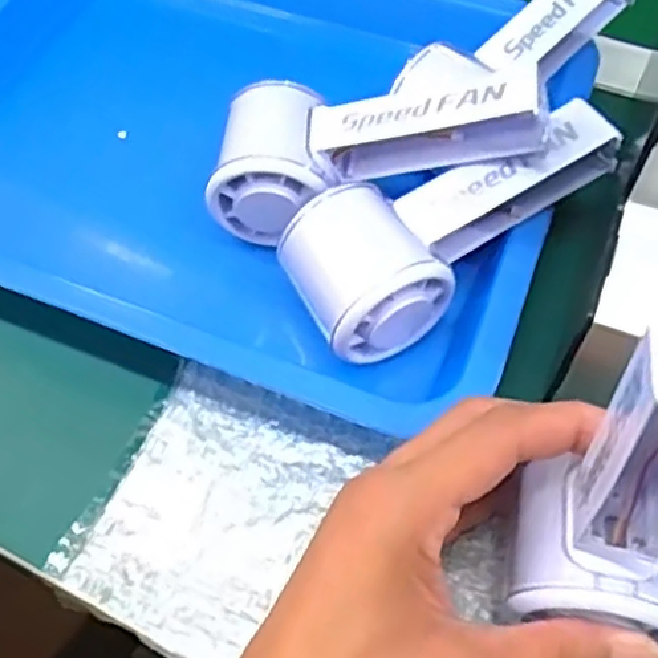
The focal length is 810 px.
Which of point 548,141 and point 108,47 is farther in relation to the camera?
point 108,47

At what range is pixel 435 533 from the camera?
254mm

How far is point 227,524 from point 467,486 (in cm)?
11.0

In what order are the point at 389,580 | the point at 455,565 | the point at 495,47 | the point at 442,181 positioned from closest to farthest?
the point at 389,580 < the point at 455,565 < the point at 442,181 < the point at 495,47

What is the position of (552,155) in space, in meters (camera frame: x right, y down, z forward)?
(0.096, -0.075, 0.349)

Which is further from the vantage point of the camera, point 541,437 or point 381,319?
point 381,319

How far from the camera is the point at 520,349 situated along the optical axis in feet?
1.092

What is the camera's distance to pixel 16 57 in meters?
0.458

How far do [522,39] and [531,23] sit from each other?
0.012m

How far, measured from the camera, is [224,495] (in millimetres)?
331

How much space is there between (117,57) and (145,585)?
34.3cm

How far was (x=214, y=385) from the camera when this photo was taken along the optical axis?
1.167 ft

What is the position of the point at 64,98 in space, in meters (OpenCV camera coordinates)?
(-0.165, -0.143, 0.491)

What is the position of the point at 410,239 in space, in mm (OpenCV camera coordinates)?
(33, -37, 331)

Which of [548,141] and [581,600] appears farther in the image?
[548,141]

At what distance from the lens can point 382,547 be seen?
25.2 centimetres

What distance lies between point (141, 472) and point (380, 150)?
0.176 meters

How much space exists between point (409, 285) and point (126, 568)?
154mm

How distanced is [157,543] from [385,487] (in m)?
0.107

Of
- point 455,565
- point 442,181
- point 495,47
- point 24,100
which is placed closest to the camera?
point 455,565

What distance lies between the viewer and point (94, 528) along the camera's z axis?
32.5 centimetres

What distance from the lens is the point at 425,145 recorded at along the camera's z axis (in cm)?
36.1

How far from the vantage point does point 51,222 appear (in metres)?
0.505
